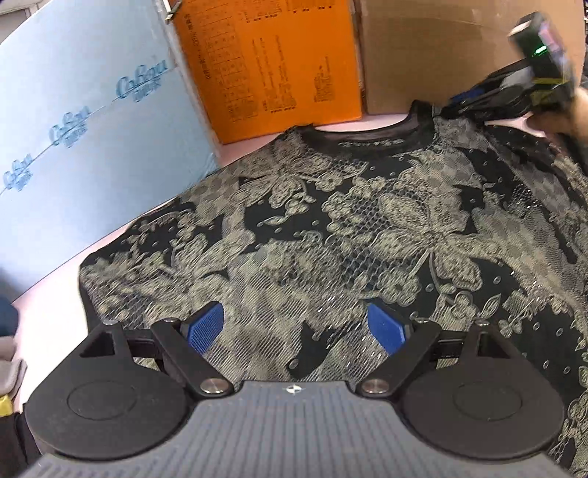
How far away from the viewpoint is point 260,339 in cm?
18.4

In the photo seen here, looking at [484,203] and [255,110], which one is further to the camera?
[255,110]

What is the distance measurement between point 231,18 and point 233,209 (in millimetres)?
220

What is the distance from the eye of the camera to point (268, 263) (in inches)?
8.89

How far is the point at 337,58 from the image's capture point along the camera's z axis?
0.887 ft

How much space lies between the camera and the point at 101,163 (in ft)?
0.730

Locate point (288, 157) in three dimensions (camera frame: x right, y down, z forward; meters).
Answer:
(-0.010, -0.101, 0.313)

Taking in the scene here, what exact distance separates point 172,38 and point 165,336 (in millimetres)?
243

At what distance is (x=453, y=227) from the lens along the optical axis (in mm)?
211

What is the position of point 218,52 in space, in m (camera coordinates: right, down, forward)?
(-0.093, -0.224, 0.254)

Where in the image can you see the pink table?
(54, 316)

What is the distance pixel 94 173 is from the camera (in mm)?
226

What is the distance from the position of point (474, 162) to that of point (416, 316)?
0.679 feet

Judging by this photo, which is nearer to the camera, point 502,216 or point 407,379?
point 407,379

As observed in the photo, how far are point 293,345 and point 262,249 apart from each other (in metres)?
0.092

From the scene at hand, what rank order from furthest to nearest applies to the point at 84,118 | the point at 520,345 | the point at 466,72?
the point at 466,72 → the point at 84,118 → the point at 520,345

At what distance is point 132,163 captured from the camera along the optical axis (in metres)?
0.245

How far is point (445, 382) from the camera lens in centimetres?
5.7
